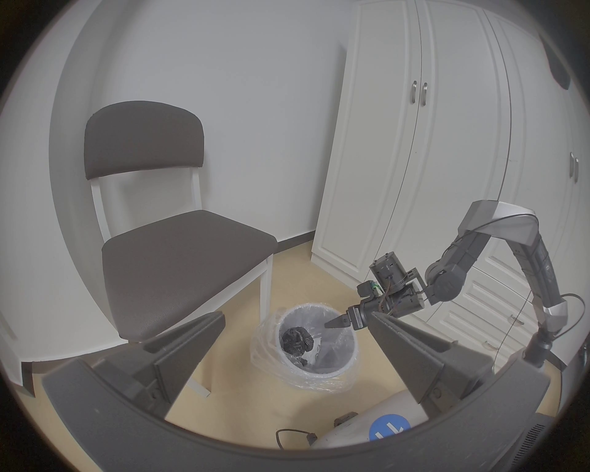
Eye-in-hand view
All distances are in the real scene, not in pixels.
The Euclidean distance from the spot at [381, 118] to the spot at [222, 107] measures 69.2 centimeters.
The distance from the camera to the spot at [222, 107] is 51.0 centimeters.
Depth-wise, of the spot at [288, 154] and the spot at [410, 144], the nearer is the spot at [410, 144].
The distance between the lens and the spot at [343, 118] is 68.5 centimeters.
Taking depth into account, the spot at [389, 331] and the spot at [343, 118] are 92.8 centimeters apart.
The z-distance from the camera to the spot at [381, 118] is 56.1 centimeters.
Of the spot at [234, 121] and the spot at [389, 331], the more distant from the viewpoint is the spot at [234, 121].
